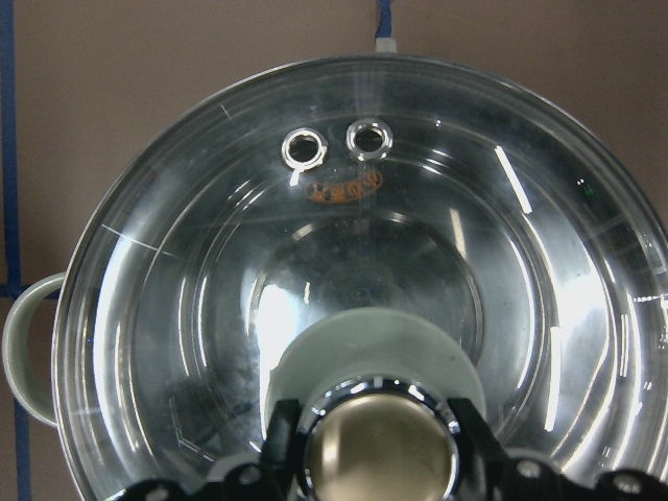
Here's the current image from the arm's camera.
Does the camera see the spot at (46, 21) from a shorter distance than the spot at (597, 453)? no
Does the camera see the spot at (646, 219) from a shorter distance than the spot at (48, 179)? yes
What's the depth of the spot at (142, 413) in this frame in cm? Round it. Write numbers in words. twenty centimetres
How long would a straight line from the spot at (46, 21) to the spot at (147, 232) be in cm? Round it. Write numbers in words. twenty-one centimetres
